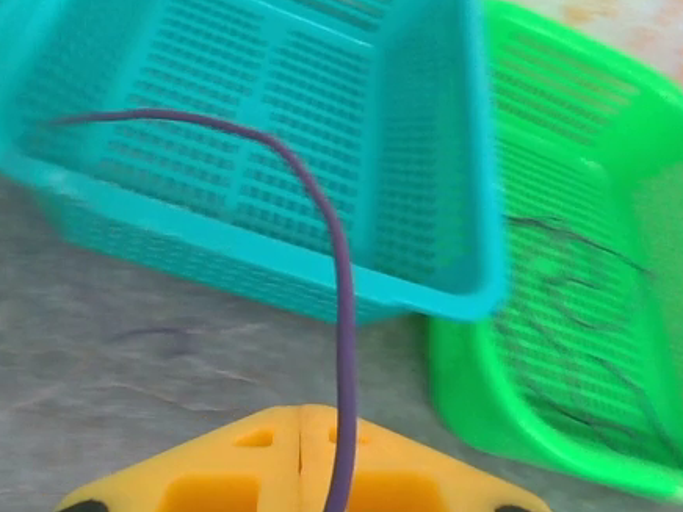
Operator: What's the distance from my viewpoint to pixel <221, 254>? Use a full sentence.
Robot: From where the picture was taken, pixel <221, 254> is about 25.8 centimetres away.
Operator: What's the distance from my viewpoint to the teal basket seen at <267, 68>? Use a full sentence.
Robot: From where the picture was taken, the teal basket seen at <267, 68> is about 47.3 centimetres away.
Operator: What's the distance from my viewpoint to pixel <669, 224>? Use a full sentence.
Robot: From where the picture was taken, pixel <669, 224> is about 53.3 centimetres away.
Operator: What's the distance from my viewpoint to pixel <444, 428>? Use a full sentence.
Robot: From where the picture was taken, pixel <444, 428> is about 39.0 centimetres away.
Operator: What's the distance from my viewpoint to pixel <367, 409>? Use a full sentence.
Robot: From where the picture was taken, pixel <367, 409> is about 37.3 centimetres away.
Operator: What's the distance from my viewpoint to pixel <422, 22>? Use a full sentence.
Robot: From where the picture was taken, pixel <422, 22> is about 49.3 centimetres away.
